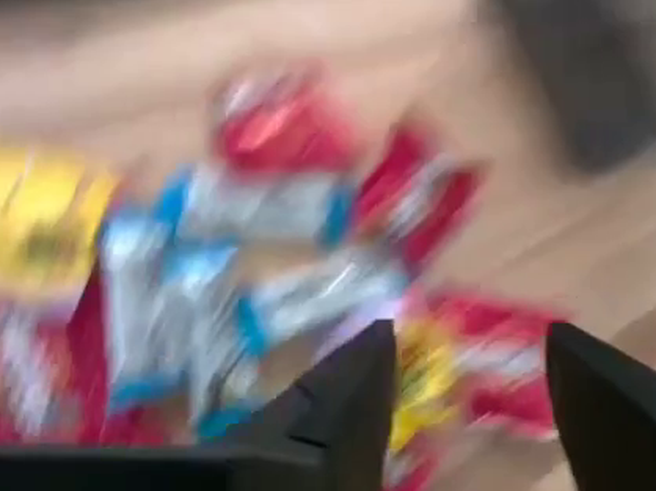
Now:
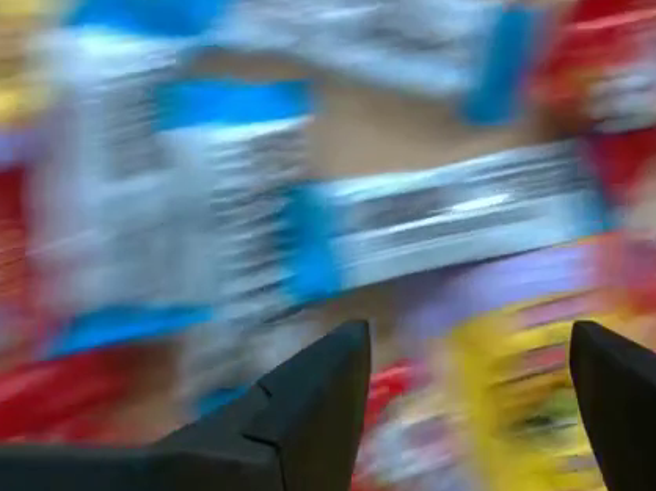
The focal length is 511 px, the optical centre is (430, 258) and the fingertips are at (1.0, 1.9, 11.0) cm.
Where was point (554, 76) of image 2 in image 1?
[365, 213]
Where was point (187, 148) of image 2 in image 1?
[176, 285]
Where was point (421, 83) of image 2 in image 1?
[297, 231]
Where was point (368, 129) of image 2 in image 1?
[272, 259]
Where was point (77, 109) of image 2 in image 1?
[114, 272]
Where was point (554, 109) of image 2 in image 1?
[368, 231]
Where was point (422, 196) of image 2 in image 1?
[310, 286]
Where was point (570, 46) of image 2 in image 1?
[370, 196]
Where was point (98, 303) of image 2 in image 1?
[134, 377]
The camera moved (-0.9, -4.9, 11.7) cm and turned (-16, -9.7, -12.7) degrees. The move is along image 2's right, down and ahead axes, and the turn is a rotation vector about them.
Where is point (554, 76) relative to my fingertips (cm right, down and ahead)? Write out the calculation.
In image 1: (365, 213)
Lens distortion: small
With the camera's turn undone = (365, 213) rotated by (16, 9.7, 12.7) degrees = (479, 59)
Parallax in x = 479 − 554 = -75 px
Pixels from centre = 479 − 430 = 49 px
Depth = (focal length × move right − pixels from centre × move ahead) / parallax = (511 × (-0.9) − 49 × 11.7) / (-75) = (-459.9 − 573.3) / (-75) = -1033.2 / (-75) = 13.8 cm
Right of the camera = (x − centre x) × depth / focal length = (554 − 430) × 13.8 / 511 = 3.3 cm
Down from the camera = (y − centre y) × depth / focal length = (76 − 258) × 13.8 / 511 = -4.9 cm
From the fingertips = (right, down, depth) − fingertips = (3.3, -4.9, 13.8) − (1.0, 1.9, 11.0) = (2.3, -6.8, 2.8) cm
Between the fingers? no
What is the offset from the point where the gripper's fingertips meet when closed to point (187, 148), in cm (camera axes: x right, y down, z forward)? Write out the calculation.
In image 1: (176, 285)
Lens distortion: small
With the camera's turn undone = (176, 285) rotated by (16, 9.7, 12.7) degrees = (285, 98)
Parallax in x = 285 − 187 = 98 px
Pixels from centre = 285 − 430 = -145 px
Depth = (focal length × move right − pixels from centre × move ahead) / parallax = (511 × (-0.9) − (-145) × 11.7) / 98 = (-459.9 − (-1696.5)) / 98 = 1236.6 / 98 = 12.6 cm
Right of the camera = (x − centre x) × depth / focal length = (187 − 430) × 12.6 / 511 = -6.0 cm
Down from the camera = (y − centre y) × depth / focal length = (148 − 258) × 12.6 / 511 = -2.7 cm
From the fingertips = (right, down, depth) − fingertips = (-6.0, -2.7, 12.6) − (1.0, 1.9, 11.0) = (-7.0, -4.6, 1.6) cm
Between the fingers? no
